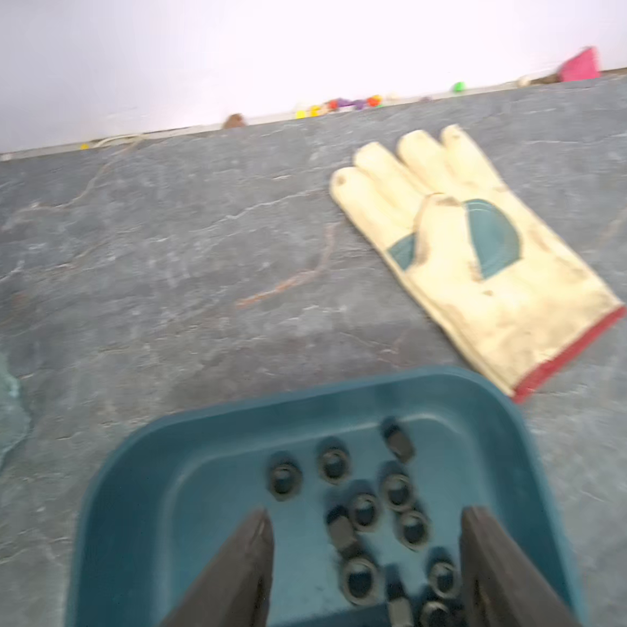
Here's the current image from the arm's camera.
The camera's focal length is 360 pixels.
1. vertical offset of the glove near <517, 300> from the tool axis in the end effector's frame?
0.032 m down
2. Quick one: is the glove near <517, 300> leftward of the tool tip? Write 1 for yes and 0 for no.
0
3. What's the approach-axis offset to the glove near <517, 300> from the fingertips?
Roughly 0.206 m
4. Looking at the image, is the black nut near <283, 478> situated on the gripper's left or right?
Left
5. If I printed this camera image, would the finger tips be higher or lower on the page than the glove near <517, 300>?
Lower
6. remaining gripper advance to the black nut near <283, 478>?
Roughly 0.115 m
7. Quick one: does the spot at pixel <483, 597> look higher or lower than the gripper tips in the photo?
Lower
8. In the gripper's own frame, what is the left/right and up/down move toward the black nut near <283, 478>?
0.053 m to the left, 0.116 m down
